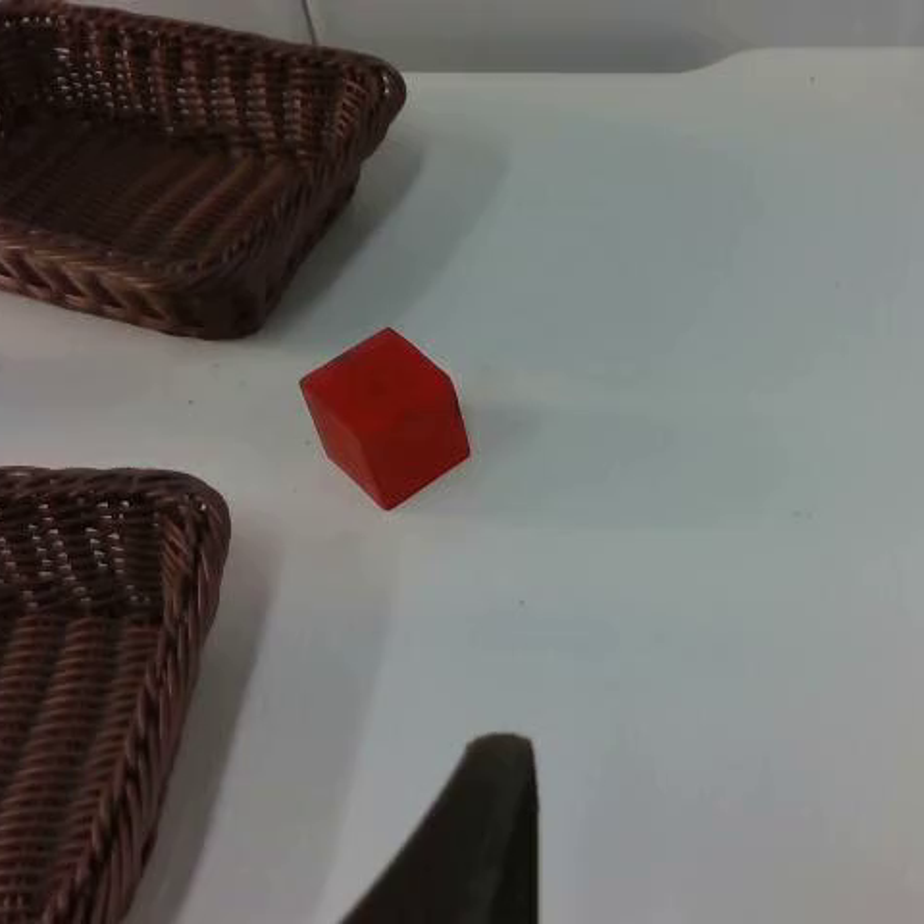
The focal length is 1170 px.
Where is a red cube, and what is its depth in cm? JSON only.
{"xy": [382, 403], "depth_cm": 48.8}
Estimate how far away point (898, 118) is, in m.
0.672
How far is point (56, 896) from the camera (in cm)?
34.3
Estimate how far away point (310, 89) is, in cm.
64.2
